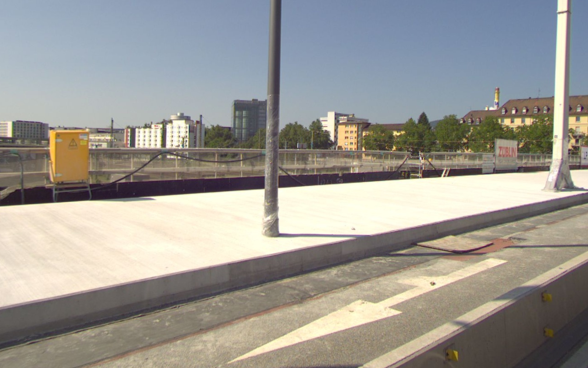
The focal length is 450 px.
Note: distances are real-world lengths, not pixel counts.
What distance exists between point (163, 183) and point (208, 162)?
1.44m

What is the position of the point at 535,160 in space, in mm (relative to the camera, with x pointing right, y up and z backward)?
(15581, 1549, -31242)

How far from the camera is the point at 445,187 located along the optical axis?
15032 millimetres

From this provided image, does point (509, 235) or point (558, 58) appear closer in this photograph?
point (509, 235)

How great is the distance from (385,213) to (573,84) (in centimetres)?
1157

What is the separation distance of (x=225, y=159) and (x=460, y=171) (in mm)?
14803

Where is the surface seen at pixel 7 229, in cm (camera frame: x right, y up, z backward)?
(-411, -64, -615)

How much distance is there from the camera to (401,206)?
1035 cm

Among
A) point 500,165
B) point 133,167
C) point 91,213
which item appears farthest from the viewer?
point 500,165

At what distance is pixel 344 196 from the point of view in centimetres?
1173

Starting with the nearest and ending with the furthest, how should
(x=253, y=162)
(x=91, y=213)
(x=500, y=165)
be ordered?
(x=91, y=213) < (x=253, y=162) < (x=500, y=165)

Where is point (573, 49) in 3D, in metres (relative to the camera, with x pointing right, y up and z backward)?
(9.73, 4.57, -16.61)

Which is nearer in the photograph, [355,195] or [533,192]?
[355,195]

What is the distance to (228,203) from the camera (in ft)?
31.5

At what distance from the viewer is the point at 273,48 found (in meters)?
6.49

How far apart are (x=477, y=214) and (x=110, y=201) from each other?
7.59 metres

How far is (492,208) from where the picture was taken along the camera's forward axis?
34.9ft

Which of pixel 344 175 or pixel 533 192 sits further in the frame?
pixel 344 175

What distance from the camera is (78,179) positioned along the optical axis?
9421 mm

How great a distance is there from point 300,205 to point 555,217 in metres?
6.29

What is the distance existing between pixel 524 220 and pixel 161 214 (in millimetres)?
8191

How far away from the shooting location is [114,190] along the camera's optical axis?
10.3m

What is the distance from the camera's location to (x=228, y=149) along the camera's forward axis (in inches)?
500
